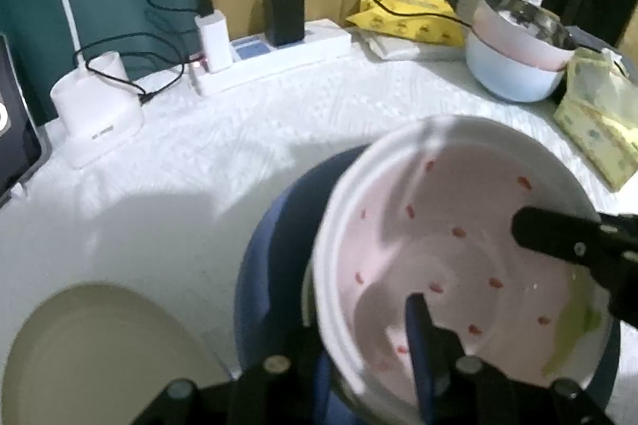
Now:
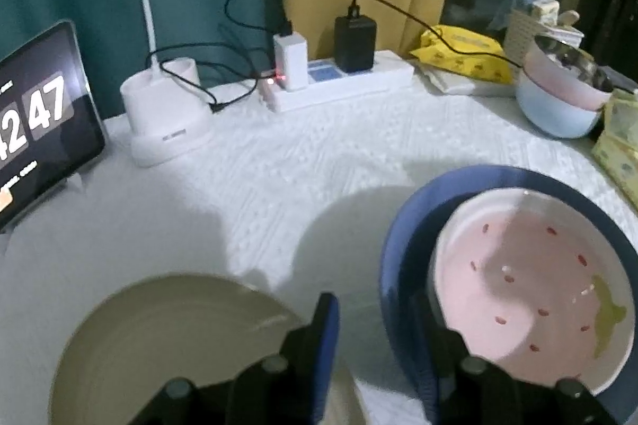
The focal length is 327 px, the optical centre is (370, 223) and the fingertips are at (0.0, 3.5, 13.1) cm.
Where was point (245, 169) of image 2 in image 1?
[164, 160]
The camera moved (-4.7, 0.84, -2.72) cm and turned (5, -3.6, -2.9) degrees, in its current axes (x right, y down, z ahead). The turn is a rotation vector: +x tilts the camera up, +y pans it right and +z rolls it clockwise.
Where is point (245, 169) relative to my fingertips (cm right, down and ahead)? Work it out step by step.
Match in image 1: (164, 160)
Lens distortion: too large to triangulate
Estimated depth: about 28.8 cm
Right of the camera: about -11.7 cm
Down from the camera: about -5.0 cm
From the fingertips = (right, down, depth) - fingertips = (-11.7, -5.0, 28.8) - (0.0, 3.5, 13.1) = (-11.7, -8.5, 15.7) cm
Between the fingers? no
